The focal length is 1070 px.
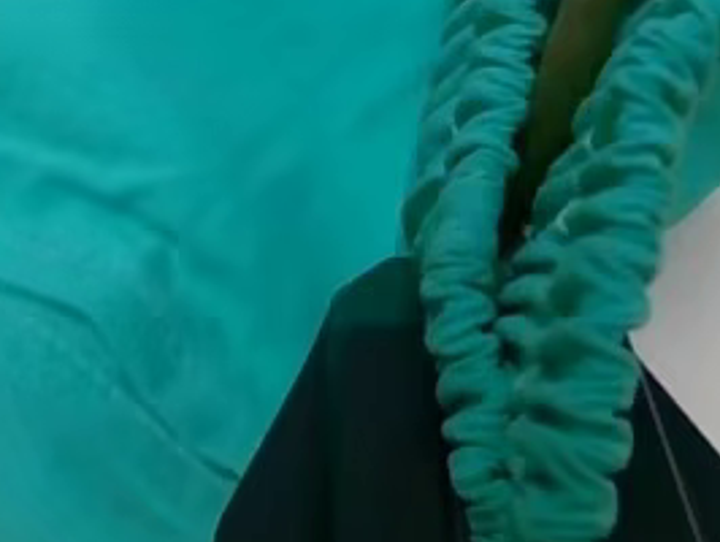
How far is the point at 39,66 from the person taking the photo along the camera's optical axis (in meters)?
0.123

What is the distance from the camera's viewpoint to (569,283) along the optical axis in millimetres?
66

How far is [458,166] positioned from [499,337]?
0.042 feet

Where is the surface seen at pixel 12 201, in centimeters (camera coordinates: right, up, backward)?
(-4.0, 0.8, -12.2)

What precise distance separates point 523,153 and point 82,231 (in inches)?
2.50

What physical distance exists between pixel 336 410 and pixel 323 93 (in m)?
0.059

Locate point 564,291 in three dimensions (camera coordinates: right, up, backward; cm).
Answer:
(1.2, -0.1, -6.6)

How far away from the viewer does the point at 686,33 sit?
67mm

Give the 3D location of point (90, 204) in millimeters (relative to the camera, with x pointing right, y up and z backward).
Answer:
(-31, 8, -121)

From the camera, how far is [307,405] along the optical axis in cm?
7.0

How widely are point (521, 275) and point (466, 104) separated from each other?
0.044 ft

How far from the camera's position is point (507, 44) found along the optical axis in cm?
7.4

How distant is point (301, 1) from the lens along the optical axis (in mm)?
121

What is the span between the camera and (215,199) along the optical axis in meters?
0.117

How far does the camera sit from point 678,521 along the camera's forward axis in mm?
63

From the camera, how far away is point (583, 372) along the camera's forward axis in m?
0.065

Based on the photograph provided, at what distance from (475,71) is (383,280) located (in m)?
0.016
